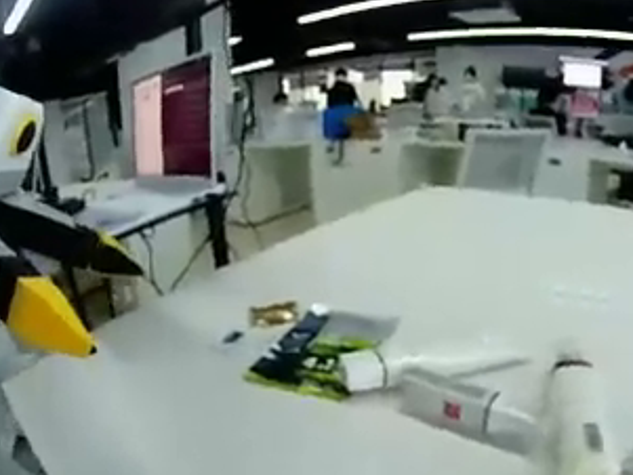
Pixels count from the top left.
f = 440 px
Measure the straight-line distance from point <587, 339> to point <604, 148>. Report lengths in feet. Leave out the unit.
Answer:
9.0
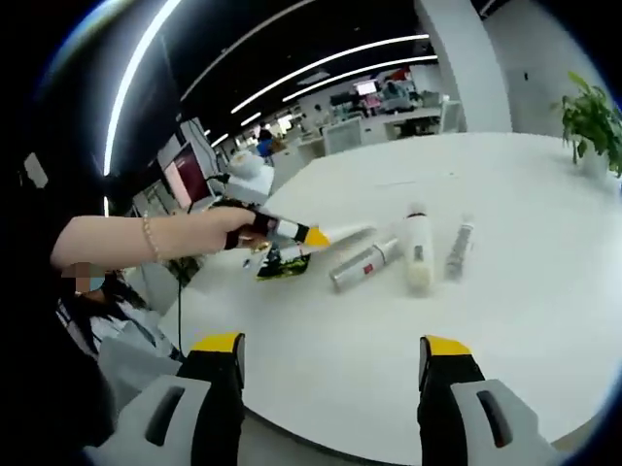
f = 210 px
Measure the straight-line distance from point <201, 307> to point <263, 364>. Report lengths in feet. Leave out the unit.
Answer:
0.9
